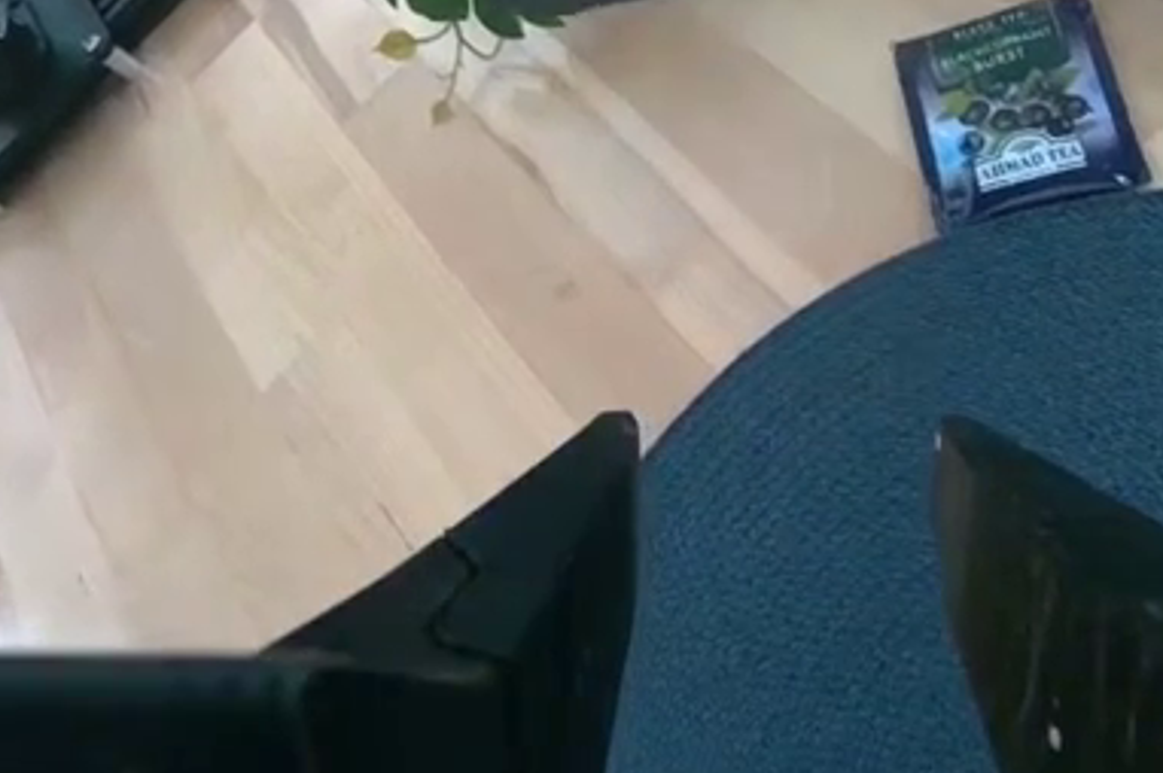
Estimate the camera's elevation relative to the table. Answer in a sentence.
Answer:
The camera is at 29.1 centimeters.
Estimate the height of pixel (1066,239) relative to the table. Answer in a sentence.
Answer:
Its height is 0.0 centimeters.
